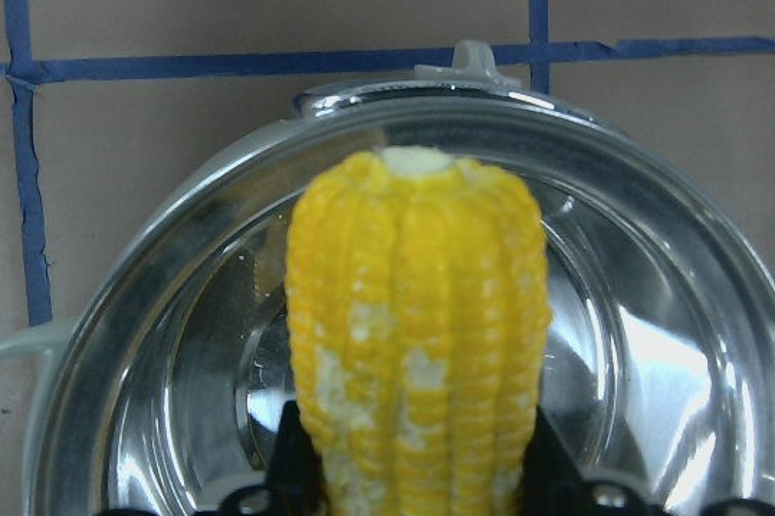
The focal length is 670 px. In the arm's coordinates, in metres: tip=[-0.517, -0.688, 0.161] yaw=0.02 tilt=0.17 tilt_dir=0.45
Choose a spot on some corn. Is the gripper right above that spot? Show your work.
Corn: pixel (419, 315)
Spot straight below the gripper: (409, 438)
Offset right in the image ≈ -0.004 m
Offset up in the image ≈ 0.036 m
Image right, in the arm's axes = (cos(yaw), sin(yaw)) = (cos(0.02), sin(0.02)) = (1.000, 0.020)
Image up, in the arm's axes = (-sin(yaw), cos(yaw)) = (-0.020, 1.000)
Move = offset right * image right + offset up * image up = -0.004 * (1.000, 0.020) + 0.036 * (-0.020, 1.000) = (-0.005, 0.036) m
New position = tip + move = (-0.517, -0.688) + (-0.005, 0.036) = (-0.522, -0.652) m
Length of the move = sqrt((-0.005)^2 + 0.036^2) = 0.036 m
Lined up (within 0.02 m)? 0.036 >= 0.02, so no
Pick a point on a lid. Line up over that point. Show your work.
Lid: pixel (675, 380)
Spot straight below the gripper: (409, 438)
Offset right in the image ≈ 0.113 m
Offset up in the image ≈ -0.014 m, after correcting for the viewing angle (in raw pixels, the point is above the landing spot)
Image right, in the arm's axes = (cos(yaw), sin(yaw)) = (cos(0.02), sin(0.02)) = (1.000, 0.020)
Image up, in the arm's axes = (-sin(yaw), cos(yaw)) = (-0.020, 1.000)
Move = offset right * image right + offset up * image up = 0.113 * (1.000, 0.020) + (-0.014) * (-0.020, 1.000) = (0.113, -0.012) m
New position = tip + move = (-0.517, -0.688) + (0.113, -0.012) = (-0.404, -0.700) m
Length of the move = sqrt(0.113^2 + (-0.012)^2) = 0.114 m
Lined up to begin with (within 0.02 m)? 0.114 >= 0.02, so no
